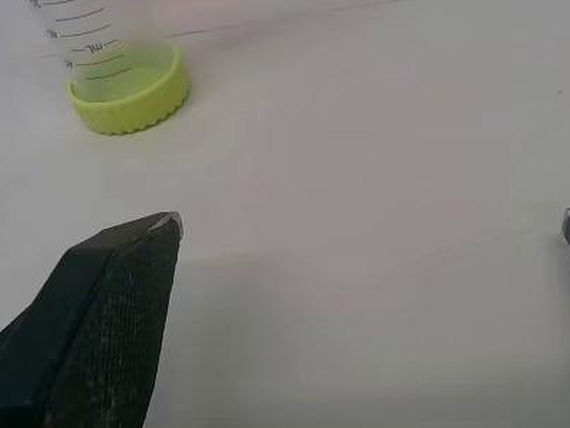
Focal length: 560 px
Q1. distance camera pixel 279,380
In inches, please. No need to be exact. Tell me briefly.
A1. The camera is 4 in from pixel 279,380.

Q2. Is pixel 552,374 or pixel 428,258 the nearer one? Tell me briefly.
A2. Pixel 552,374, I think.

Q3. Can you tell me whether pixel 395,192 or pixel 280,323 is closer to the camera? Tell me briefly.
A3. Pixel 280,323 is closer to the camera.

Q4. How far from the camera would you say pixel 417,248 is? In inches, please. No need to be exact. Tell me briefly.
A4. Roughly 5 in.

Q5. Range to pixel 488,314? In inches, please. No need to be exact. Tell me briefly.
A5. 4 in or so.

